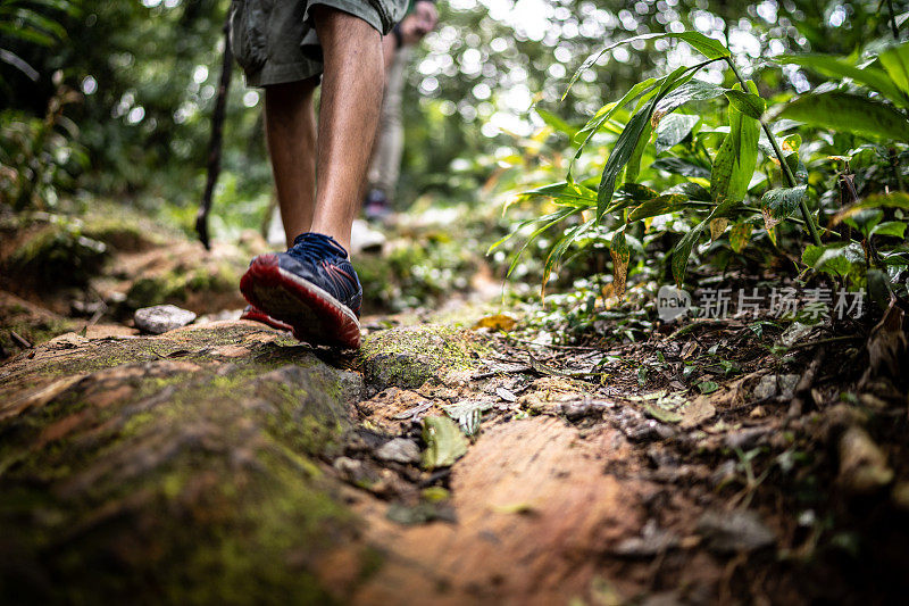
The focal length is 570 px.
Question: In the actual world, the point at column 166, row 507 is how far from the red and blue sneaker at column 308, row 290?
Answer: 356 millimetres.

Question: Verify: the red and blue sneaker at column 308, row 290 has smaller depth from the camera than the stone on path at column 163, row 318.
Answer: Yes.

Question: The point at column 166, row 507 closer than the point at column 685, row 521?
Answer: Yes.

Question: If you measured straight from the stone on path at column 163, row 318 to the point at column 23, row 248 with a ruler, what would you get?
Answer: 579 millimetres.

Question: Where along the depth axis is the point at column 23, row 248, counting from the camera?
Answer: 1535 millimetres.

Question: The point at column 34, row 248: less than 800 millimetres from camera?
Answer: No.

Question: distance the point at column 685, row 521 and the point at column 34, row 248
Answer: 1703 millimetres.

